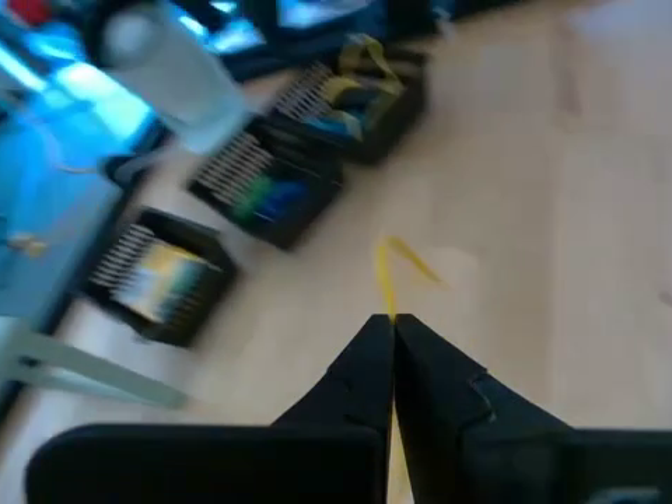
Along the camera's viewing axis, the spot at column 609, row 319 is 26.6 centimeters out.
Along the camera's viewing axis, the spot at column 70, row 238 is 256.1 centimeters out.
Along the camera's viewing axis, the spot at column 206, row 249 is 43.4 centimeters out.
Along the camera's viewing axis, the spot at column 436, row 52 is 49.8 centimeters out.
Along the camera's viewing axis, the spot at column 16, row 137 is 401.0 centimeters out.
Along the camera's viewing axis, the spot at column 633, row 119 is 33.5 centimeters out.
